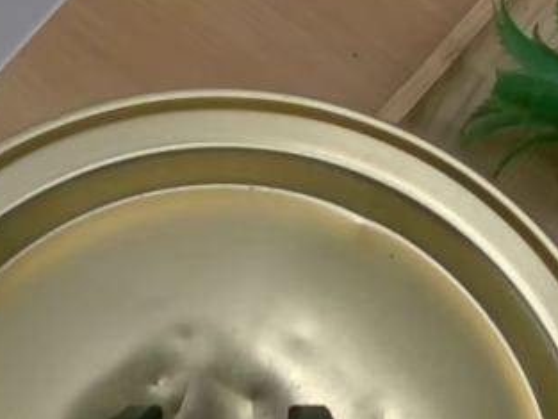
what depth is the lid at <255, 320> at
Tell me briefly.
Roughly 14.4 cm from the viewpoint.
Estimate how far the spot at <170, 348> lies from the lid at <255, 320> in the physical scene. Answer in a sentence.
They're about 1.9 cm apart.
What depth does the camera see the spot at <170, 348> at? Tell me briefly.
Maybe 14.3 cm.
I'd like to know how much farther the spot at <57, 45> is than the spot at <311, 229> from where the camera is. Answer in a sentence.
It's 16.1 cm farther away.
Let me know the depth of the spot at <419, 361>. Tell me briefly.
Estimated at 14.1 cm.
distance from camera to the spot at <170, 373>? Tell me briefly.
14.2 cm from the camera.
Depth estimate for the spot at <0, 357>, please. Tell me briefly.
Maybe 14.2 cm.
